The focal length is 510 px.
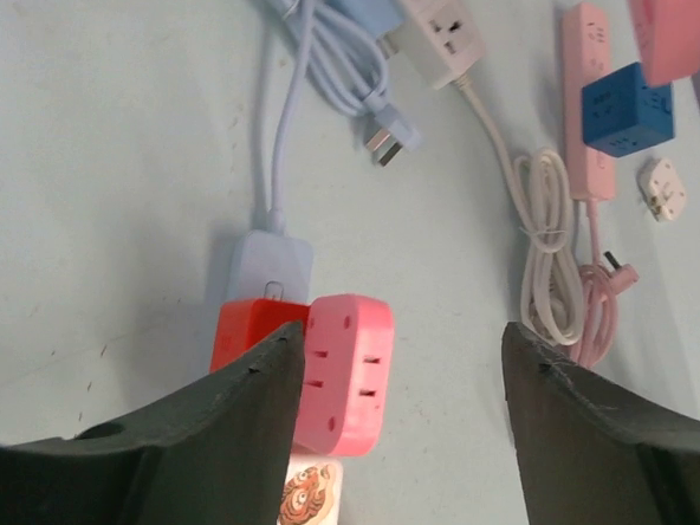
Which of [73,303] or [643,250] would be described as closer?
[73,303]

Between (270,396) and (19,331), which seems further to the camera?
(19,331)

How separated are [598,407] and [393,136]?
0.332 m

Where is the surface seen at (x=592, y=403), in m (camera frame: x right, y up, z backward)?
(0.040, -0.023, -0.080)

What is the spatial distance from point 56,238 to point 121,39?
0.121 metres

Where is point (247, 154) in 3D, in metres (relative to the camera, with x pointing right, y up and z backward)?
(-0.064, 0.070, -0.337)

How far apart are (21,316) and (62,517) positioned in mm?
261

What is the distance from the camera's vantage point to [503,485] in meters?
0.403

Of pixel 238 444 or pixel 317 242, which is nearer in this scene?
pixel 238 444

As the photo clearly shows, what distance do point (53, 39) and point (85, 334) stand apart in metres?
0.161

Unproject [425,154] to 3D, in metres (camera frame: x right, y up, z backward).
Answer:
(0.061, 0.087, -0.405)

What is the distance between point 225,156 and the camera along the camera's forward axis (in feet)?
1.086

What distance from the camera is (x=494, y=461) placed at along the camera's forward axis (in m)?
0.402

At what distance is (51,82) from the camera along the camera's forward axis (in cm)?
29.2

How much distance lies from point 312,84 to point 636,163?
1.290 feet

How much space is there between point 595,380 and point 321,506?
186 mm

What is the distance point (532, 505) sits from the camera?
106 millimetres

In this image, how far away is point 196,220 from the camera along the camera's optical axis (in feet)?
1.044

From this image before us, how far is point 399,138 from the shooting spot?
0.355 meters

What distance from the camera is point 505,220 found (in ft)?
1.436

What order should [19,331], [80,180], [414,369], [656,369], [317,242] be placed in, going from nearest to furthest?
[19,331], [80,180], [317,242], [414,369], [656,369]

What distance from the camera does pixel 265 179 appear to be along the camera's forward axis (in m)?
0.341

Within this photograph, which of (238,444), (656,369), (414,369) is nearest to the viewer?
(238,444)
